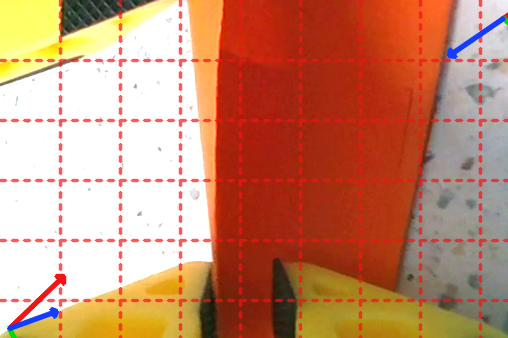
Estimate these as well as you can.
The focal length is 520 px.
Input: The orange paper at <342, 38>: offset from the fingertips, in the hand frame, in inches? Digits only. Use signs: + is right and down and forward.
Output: 0.6, -1.7, 0.6
